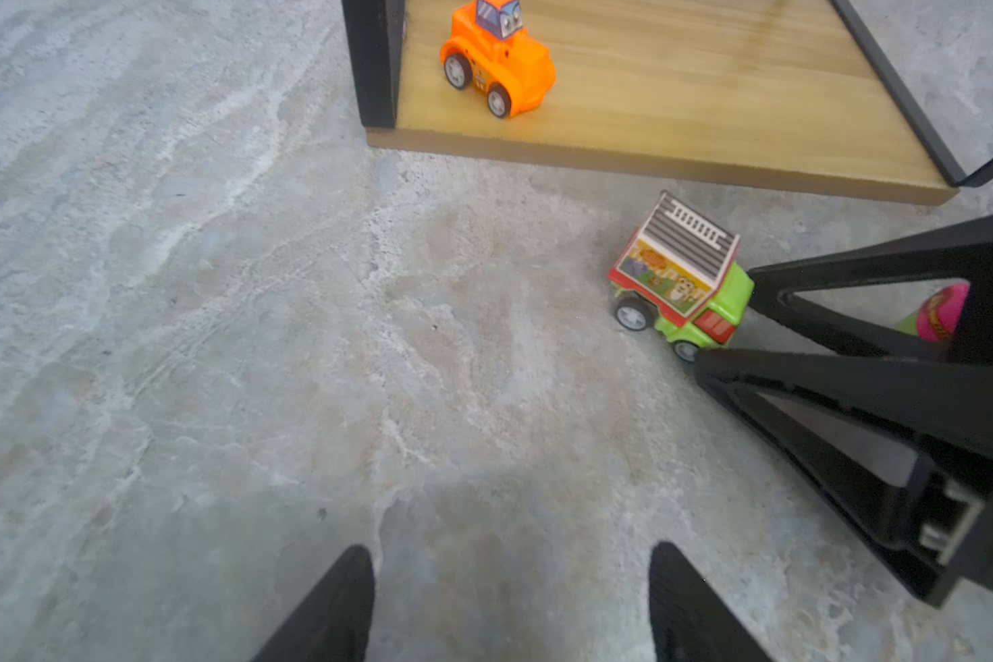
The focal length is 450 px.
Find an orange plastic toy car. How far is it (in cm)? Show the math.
Position in the image: (495, 49)
Edge pixels: (449, 83), (529, 36)
Span in pixels = √((529 - 449)² + (83 - 36)²) = 93 px
Physical span ≈ 3.8 cm
Depth = focal length · physical span / span in pixels = 450 · 3.8 / 93 = 18.4 cm
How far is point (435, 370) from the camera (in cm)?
14.9
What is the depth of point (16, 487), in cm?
11.6
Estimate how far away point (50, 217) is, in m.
0.150
